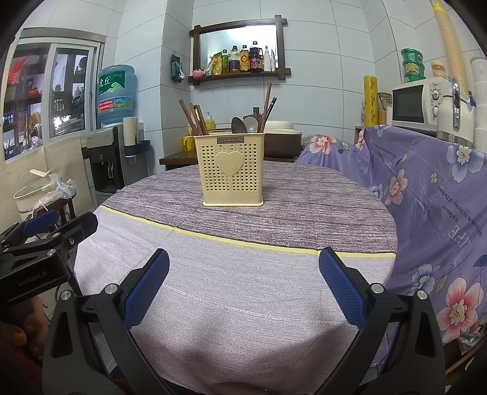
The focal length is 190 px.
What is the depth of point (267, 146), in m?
0.892
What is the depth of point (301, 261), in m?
0.235
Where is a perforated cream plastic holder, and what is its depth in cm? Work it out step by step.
Pixel: (230, 161)
Edge pixels: (199, 169), (262, 169)
Apparent size = 262 - 199 = 63 px
Real size ≈ 12.9 cm
Depth = focal length * real size / apparent size = 190 * 12.9 / 63 = 38.9 cm
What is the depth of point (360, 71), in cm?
96.6
